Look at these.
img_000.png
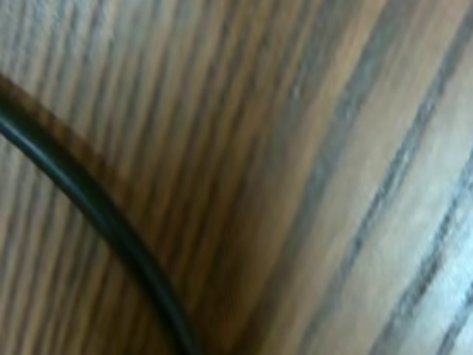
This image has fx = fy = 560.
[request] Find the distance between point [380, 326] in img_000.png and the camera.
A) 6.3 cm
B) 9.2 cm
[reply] B) 9.2 cm
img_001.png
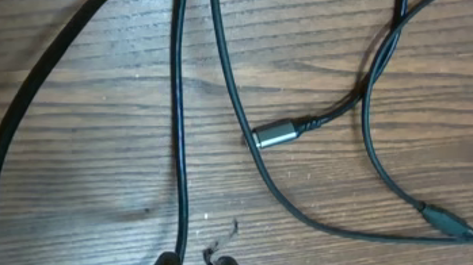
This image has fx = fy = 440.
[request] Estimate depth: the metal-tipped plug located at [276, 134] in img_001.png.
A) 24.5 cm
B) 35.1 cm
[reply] A) 24.5 cm
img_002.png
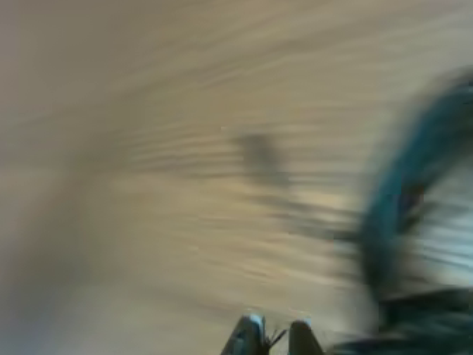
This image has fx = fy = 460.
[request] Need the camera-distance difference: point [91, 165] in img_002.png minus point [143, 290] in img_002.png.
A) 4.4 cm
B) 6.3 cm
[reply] B) 6.3 cm
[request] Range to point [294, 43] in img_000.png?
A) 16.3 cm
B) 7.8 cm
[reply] B) 7.8 cm
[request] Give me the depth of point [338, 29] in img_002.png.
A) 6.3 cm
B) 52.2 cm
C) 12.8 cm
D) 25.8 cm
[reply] D) 25.8 cm
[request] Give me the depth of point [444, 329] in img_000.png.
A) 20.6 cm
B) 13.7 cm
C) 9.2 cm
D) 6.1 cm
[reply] C) 9.2 cm
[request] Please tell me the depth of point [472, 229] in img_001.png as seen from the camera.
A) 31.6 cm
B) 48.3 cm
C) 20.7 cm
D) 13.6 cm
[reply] A) 31.6 cm
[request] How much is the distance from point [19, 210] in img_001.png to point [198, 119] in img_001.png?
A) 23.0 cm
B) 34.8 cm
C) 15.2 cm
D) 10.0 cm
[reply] D) 10.0 cm
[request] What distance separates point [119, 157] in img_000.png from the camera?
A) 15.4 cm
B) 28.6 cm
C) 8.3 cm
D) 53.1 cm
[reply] C) 8.3 cm
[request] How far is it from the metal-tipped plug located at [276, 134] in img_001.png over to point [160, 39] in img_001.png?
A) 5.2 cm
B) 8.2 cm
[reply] B) 8.2 cm
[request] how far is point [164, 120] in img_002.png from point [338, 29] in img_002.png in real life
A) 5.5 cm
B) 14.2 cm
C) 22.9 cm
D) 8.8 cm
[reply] B) 14.2 cm
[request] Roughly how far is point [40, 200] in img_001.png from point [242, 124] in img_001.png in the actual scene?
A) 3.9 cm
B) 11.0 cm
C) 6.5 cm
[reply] B) 11.0 cm
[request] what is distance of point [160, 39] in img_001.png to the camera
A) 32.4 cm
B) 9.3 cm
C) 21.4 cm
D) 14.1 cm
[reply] C) 21.4 cm
